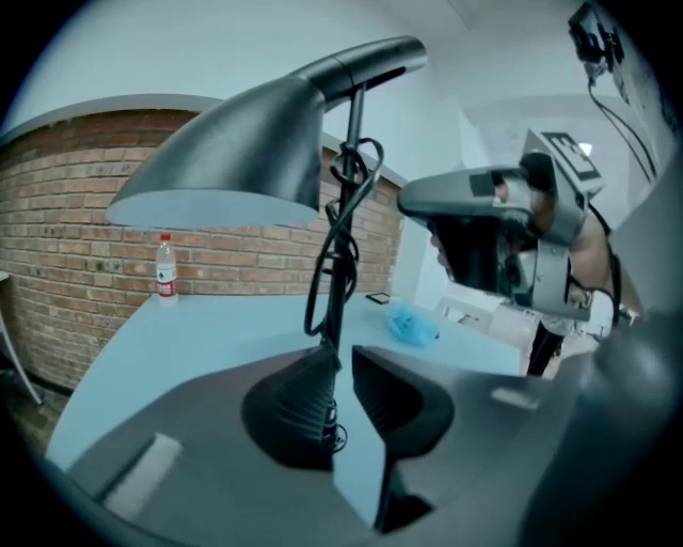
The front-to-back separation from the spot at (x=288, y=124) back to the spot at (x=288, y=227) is 57.7 centimeters.
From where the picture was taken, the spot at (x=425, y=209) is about 11.4 centimeters away.
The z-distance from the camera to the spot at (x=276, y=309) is 54.9 centimeters.
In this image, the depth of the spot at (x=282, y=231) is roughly 62.7 centimeters.
